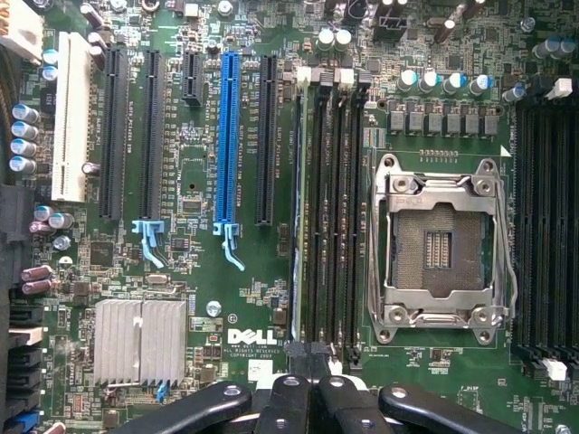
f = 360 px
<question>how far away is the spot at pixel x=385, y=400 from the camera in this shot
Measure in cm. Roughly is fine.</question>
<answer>10 cm</answer>
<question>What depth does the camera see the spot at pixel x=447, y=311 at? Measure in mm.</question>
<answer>194 mm</answer>
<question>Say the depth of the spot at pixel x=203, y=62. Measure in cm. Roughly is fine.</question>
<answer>20 cm</answer>
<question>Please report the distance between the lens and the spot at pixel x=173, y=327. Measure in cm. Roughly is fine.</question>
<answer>19 cm</answer>
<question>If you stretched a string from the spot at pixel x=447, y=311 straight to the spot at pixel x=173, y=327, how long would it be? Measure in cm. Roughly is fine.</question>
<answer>15 cm</answer>
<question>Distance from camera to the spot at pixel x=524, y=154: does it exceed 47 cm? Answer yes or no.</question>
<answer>no</answer>
